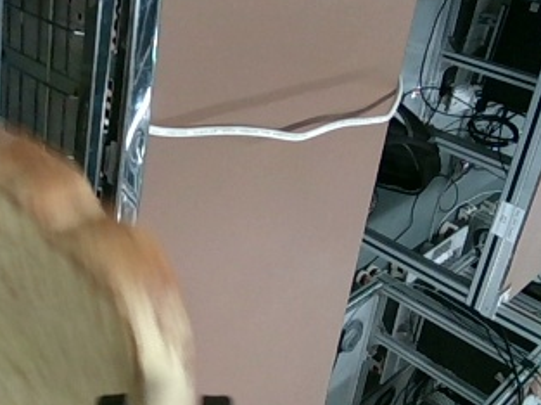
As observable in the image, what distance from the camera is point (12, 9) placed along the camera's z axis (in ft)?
0.780

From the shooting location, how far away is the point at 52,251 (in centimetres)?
16.5

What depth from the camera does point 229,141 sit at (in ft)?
1.944

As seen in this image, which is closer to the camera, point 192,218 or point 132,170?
point 132,170

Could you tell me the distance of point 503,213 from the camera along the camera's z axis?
57.45 inches

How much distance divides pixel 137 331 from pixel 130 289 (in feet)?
0.033

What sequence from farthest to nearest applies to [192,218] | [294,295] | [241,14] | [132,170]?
[294,295]
[192,218]
[241,14]
[132,170]

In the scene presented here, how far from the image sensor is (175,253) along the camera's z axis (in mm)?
600

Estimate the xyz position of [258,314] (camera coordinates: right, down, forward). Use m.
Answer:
(-0.015, 0.124, 0.753)

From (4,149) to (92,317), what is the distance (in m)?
0.049

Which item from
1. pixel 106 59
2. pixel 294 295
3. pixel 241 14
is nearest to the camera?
pixel 106 59

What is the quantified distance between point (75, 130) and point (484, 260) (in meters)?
1.394

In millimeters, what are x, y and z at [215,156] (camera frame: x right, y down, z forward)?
(-49, -40, 587)

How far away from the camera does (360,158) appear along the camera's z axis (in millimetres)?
778

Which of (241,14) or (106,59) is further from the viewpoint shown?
(241,14)

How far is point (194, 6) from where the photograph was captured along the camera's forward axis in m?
0.498

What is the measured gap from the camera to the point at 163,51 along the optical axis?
1.616ft

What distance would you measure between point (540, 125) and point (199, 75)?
3.282 feet

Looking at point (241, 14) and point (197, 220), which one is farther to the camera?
point (197, 220)

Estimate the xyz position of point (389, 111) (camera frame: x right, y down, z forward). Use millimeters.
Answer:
(132, -102, 760)

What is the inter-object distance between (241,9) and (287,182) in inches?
8.15

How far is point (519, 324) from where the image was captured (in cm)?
165.7

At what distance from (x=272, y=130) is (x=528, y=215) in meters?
0.976
